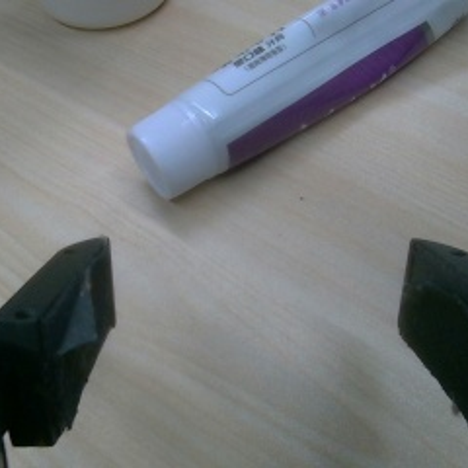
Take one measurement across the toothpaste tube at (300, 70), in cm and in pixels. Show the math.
Actual size ~ 3.5 cm
Edges: (277, 32), (329, 115)
Size in the image = sqrt((329 - 277)**2 + (115 - 32)**2) = 98 px
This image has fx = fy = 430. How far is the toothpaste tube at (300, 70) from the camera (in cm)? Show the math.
Depth = focal length * actual size / size in the image = 430 * 3.5 / 98 = 15.4 cm
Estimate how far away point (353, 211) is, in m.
0.148
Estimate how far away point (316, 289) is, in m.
0.135
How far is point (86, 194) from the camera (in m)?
0.158
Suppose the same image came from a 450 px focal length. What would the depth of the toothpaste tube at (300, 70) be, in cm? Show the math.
Depth = focal length * actual size / size in the image = 450 * 3.5 / 98 = 16.1 cm
